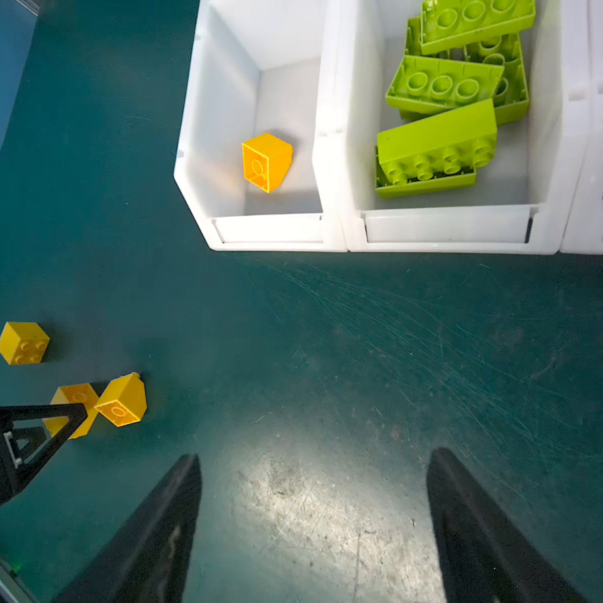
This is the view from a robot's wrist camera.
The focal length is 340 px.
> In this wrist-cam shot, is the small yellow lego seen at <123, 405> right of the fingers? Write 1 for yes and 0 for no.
0
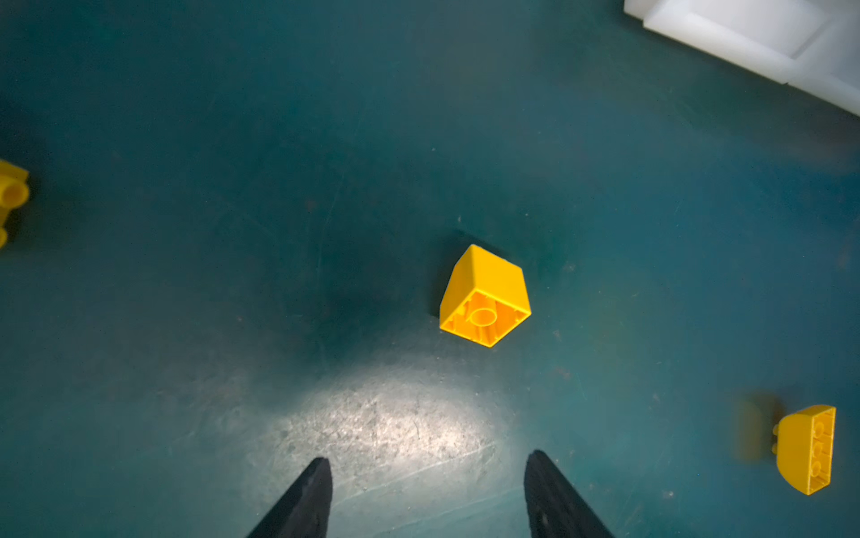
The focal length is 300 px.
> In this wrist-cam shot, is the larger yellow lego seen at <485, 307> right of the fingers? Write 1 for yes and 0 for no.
1
